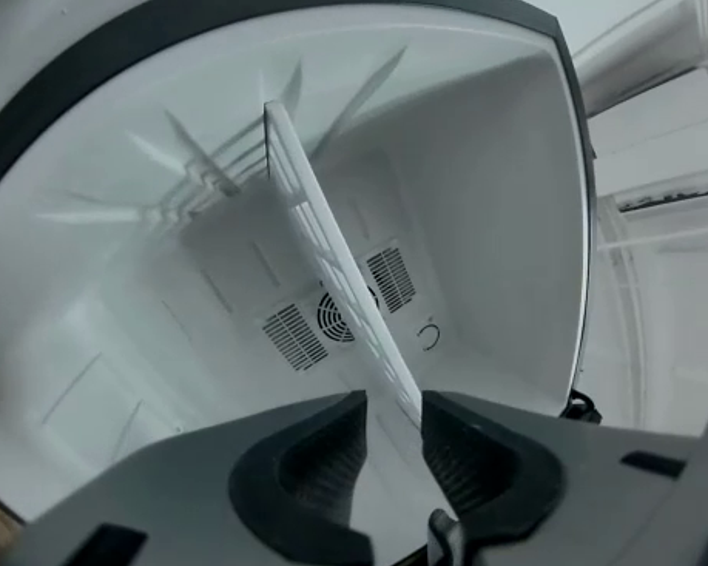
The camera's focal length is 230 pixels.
the fan vent @ column 321, row 321 z-depth (cm): 29.2
nearer to lens (the spot at pixel column 209, row 255 / the spot at pixel column 610, row 255): spot at pixel column 209, row 255
the spot at pixel column 301, row 242 camera depth (cm): 26.0
the spot at pixel column 266, row 344 z-depth (cm): 27.8
